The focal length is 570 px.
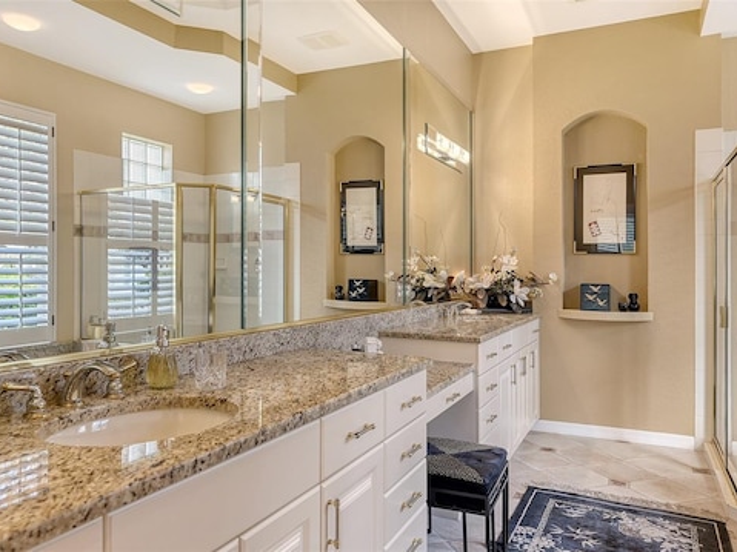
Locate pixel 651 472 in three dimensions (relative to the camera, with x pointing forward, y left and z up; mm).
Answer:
(3506, -1714, -1194)

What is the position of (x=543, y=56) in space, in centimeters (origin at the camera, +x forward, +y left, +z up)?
(432, -131, 165)

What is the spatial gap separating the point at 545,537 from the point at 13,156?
8.46 feet

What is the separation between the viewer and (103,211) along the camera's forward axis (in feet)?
5.07

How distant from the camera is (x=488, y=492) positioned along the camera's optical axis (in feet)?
6.85

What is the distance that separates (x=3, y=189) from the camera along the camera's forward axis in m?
1.30

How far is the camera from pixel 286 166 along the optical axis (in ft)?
7.67

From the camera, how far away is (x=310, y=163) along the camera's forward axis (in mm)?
2515

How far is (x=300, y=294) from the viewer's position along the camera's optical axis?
2426 mm

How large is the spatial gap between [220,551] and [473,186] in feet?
12.8

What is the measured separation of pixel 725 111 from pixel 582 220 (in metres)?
1.13

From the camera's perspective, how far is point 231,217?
204 centimetres

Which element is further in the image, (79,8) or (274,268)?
(274,268)

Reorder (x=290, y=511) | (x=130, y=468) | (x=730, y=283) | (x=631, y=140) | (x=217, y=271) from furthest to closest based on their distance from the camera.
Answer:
(x=631, y=140)
(x=730, y=283)
(x=217, y=271)
(x=290, y=511)
(x=130, y=468)

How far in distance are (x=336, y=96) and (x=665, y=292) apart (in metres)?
2.72

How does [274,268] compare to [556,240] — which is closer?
[274,268]

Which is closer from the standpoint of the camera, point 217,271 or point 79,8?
point 79,8

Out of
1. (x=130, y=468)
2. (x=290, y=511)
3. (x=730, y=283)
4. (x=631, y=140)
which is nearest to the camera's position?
(x=130, y=468)

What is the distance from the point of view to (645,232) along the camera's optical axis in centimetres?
413

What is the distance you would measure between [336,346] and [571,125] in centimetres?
280

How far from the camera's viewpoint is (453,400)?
2451 mm

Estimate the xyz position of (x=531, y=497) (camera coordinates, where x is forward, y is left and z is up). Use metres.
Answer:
(3.08, -0.87, -1.19)

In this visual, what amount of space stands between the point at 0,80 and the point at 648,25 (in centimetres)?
412
